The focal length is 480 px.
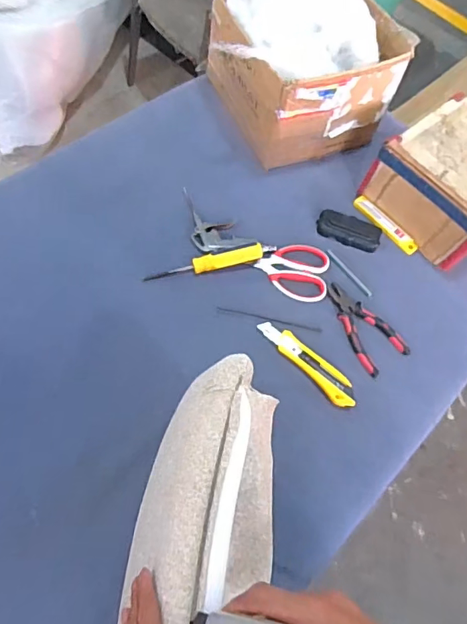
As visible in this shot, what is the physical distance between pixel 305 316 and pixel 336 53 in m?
0.448

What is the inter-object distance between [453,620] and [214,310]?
1139 millimetres

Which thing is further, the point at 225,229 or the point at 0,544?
the point at 225,229

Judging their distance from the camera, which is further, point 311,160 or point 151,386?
point 311,160

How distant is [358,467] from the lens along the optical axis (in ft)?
2.242

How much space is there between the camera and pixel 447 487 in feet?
4.836

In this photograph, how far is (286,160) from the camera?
0.866 m

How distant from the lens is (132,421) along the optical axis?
684 millimetres

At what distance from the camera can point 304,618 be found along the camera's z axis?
1.186 ft

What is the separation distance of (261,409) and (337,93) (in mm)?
537

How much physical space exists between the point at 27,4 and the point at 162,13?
0.441 meters

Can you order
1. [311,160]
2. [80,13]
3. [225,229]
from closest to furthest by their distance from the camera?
[225,229]
[311,160]
[80,13]

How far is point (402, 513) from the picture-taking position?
1423 mm

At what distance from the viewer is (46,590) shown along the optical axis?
61.4 centimetres

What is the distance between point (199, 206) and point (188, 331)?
0.769 ft

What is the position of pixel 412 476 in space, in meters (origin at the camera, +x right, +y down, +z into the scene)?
(0.514, 0.470, 1.466)

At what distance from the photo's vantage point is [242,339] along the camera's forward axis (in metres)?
0.738

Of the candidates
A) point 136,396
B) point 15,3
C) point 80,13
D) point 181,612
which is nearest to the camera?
point 181,612

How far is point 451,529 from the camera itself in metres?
1.429

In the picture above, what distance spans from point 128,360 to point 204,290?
0.162 m

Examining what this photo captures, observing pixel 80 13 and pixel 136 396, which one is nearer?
pixel 136 396

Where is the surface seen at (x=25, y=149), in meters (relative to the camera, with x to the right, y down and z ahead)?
(-0.757, -0.592, 1.636)

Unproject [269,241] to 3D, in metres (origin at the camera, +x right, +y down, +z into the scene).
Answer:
(0.059, -0.122, 0.809)
